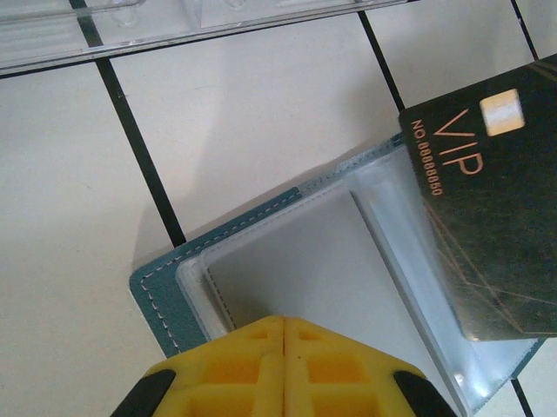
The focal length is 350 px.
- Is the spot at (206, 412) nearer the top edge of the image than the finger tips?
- no
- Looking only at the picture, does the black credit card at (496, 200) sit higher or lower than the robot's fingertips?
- higher
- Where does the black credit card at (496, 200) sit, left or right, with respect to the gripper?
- right
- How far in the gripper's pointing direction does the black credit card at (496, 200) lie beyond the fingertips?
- 2.3 cm
